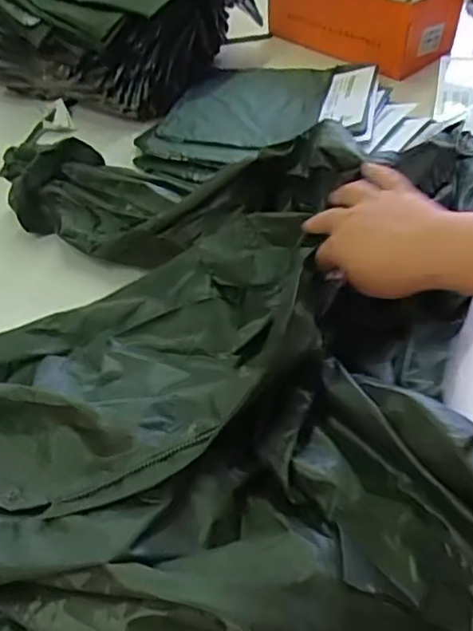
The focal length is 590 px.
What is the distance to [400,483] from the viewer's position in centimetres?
47.8

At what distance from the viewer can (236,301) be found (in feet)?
1.993

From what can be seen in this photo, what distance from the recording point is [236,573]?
399 mm

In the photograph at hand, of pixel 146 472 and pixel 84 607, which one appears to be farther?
pixel 146 472

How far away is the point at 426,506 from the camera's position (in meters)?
0.465

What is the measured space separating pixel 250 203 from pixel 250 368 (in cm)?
22.9

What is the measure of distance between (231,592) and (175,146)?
0.644m

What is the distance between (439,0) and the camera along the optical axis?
1.099 meters

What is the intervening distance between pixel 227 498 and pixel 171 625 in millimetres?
107

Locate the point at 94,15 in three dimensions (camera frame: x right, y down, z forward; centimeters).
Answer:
(-21.0, -43.6, 89.9)

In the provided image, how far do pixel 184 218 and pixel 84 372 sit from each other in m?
0.206

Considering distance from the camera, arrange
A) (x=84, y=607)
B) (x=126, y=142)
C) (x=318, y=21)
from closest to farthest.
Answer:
(x=84, y=607)
(x=126, y=142)
(x=318, y=21)

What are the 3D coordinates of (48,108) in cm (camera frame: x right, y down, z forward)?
(-30.3, -32.9, 96.3)

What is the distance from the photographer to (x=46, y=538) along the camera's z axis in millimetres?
419

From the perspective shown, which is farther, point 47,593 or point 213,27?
point 213,27

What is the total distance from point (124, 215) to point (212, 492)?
0.387 meters

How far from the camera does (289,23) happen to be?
3.638 ft

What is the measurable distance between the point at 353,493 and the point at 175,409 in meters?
0.167

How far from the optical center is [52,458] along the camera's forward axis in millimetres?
500

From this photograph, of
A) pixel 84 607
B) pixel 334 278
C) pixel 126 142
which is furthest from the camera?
pixel 126 142

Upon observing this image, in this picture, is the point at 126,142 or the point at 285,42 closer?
the point at 126,142

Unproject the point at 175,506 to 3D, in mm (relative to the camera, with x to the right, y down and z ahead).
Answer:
(-47, 148, 444)

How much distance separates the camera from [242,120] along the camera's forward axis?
914 mm
